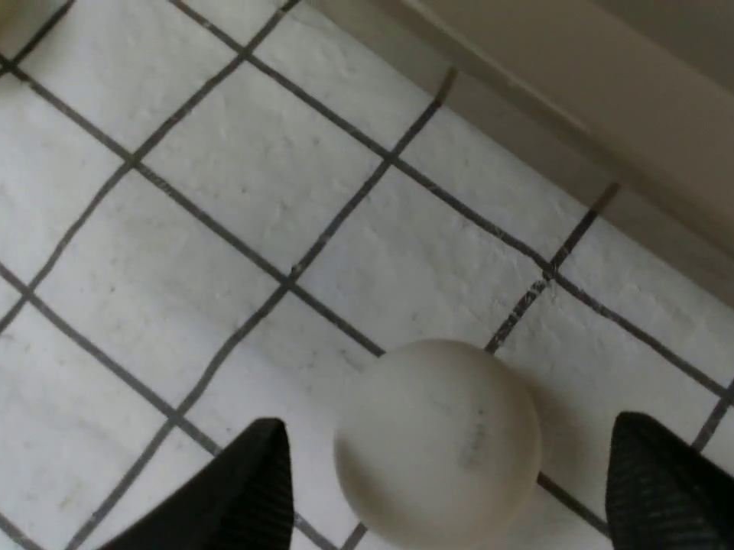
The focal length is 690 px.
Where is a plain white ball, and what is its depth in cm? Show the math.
Pixel: (437, 440)
Edge pixels: (335, 445), (540, 445)
Span in the image = 540 − 335 = 205 px
Physical span ≈ 3.8 cm
Depth = focal length × physical span / span in the image = 690 × 3.8 / 205 = 12.8 cm
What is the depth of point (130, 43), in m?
0.181
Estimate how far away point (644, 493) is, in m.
0.101
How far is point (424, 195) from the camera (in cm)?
17.0
